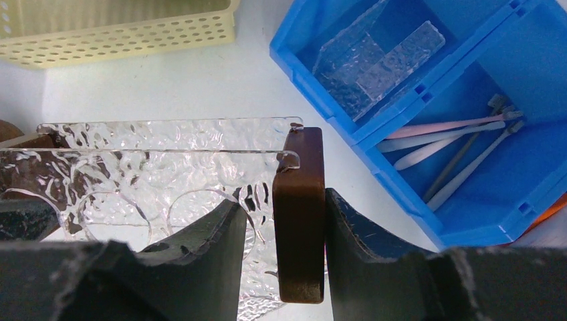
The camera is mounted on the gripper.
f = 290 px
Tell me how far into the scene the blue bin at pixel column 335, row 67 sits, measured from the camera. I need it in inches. It's 15.0 in away.
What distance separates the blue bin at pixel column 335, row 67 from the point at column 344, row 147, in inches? I'd say 4.2 in.
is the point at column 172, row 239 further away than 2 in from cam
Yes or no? yes
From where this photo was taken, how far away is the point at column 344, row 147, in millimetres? Approximately 381 mm.
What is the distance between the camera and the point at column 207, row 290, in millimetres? It's 75 mm away.
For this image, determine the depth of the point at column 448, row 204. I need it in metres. It's 0.364 m away.
